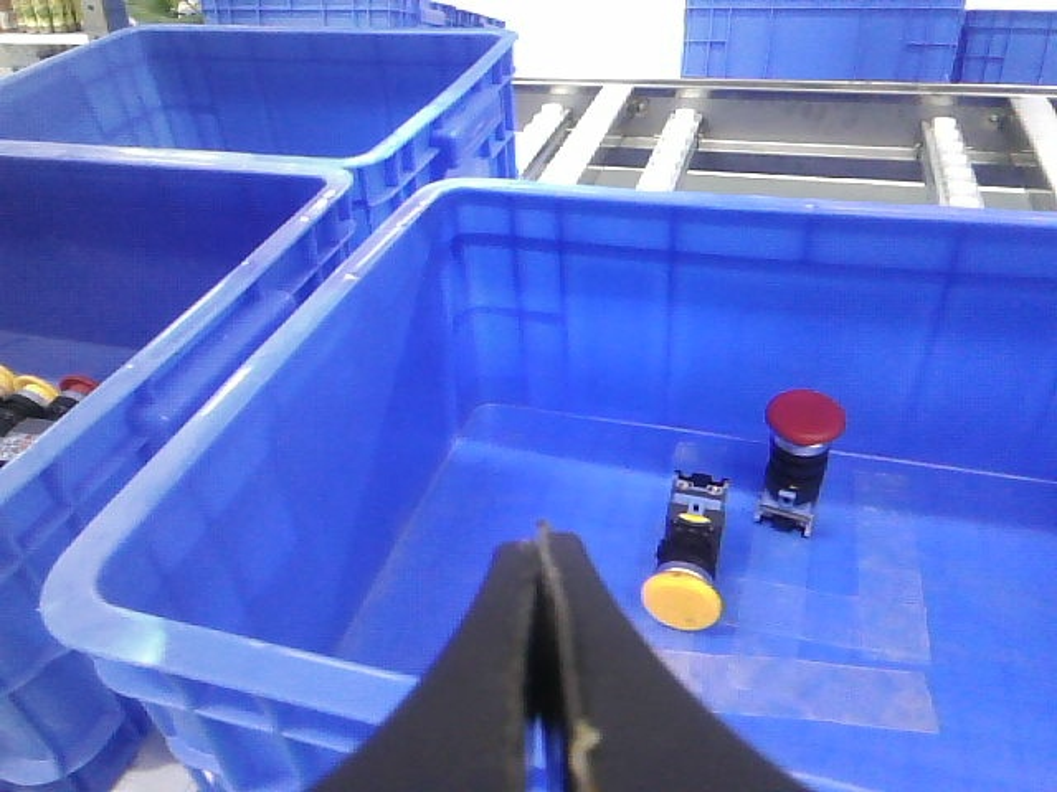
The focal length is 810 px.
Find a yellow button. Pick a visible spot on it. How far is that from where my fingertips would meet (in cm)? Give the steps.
Where the fingertips would meet: at (544, 600), depth ≈ 11.7 cm
Yellow button: at (681, 598), depth ≈ 39.6 cm
Ahead = object depth − fingertip depth = 39.6 − 11.7 = 27.9 cm
Right of the fingertips ≈ 7.4 cm
Down from the fingertips ≈ 7.5 cm
Total distance = √(ahead² + right² + down²) = √(27.9² + 7.4² + 7.5²) = 29.8 cm
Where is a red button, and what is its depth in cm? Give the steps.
Position in the image: (805, 416)
Opposite edges: (767, 417), (844, 417)
Apparent size = 844 − 767 = 77 px
Actual size ≈ 3.8 cm
Depth = focal length × actual size / apparent size = 810 × 3.8 / 77 = 40.0 cm
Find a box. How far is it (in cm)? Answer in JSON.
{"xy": [149, 268], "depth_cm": 57.2}
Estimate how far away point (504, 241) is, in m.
0.473
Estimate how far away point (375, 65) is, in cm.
77.4
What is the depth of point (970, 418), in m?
0.453
